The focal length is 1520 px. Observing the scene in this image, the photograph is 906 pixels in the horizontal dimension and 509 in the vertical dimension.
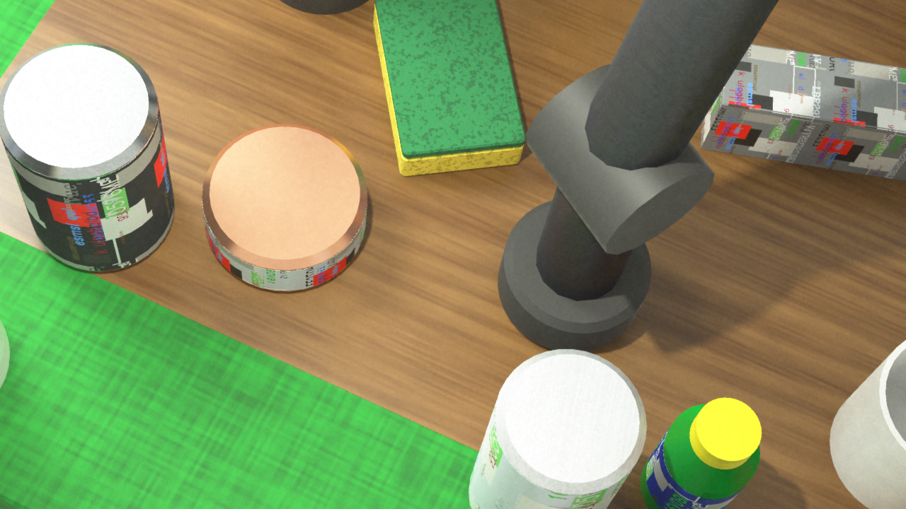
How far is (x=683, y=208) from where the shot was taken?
0.689 m

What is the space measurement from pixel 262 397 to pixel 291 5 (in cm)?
23.7

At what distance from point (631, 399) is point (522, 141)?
8.12 inches

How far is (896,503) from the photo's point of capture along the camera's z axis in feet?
2.481

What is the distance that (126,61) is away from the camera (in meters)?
0.721

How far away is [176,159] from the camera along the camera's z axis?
2.707 feet

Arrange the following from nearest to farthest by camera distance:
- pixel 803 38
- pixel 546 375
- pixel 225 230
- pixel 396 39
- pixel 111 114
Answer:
pixel 546 375 → pixel 111 114 → pixel 225 230 → pixel 396 39 → pixel 803 38

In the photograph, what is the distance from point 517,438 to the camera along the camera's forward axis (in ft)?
2.121

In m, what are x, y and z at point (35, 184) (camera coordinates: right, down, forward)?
(-0.195, -0.033, 0.712)

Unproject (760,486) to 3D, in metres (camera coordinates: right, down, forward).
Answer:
(0.156, 0.118, 0.776)

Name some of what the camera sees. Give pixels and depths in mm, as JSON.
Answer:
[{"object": "can", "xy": [559, 435], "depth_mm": 649}]

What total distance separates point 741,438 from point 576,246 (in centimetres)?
11.7

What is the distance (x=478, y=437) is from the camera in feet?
2.538

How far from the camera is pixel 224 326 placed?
0.786 meters

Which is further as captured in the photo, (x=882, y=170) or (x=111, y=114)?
(x=882, y=170)

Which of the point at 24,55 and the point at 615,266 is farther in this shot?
the point at 24,55

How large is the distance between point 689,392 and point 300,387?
0.202 m

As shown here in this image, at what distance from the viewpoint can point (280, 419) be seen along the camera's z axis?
768 millimetres
